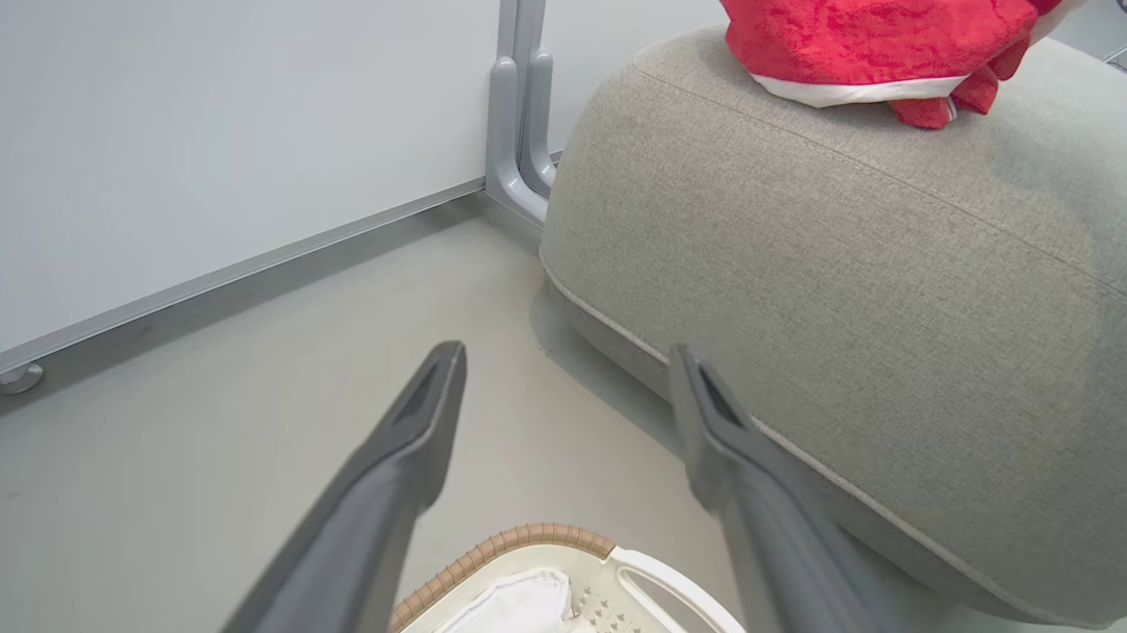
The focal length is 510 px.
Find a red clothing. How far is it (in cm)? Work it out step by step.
Position in the image: (866, 26)
Endpoints: (731, 51), (1026, 51)
Size in pixels = 1026 - 731 = 295 px
Actual size ≈ 18.2 cm
Depth = focal length × actual size / size in pixels = 510 × 18.2 / 295 = 31.5 cm
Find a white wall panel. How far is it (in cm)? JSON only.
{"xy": [146, 129], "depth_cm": 38.9}
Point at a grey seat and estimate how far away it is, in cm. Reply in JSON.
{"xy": [875, 315], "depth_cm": 32.8}
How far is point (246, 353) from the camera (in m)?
0.53
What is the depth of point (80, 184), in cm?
37.5
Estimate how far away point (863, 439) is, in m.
0.37
